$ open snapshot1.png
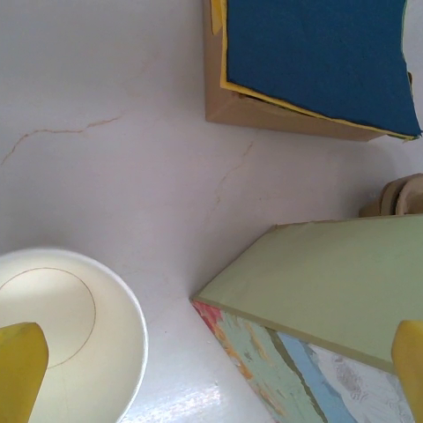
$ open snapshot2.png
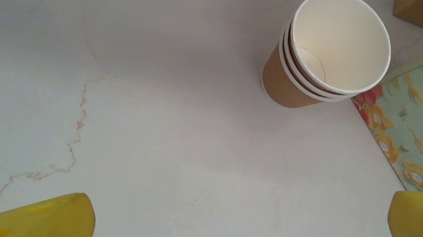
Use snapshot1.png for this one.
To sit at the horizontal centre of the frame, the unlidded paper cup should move right.
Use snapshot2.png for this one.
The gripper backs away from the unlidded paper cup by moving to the left.
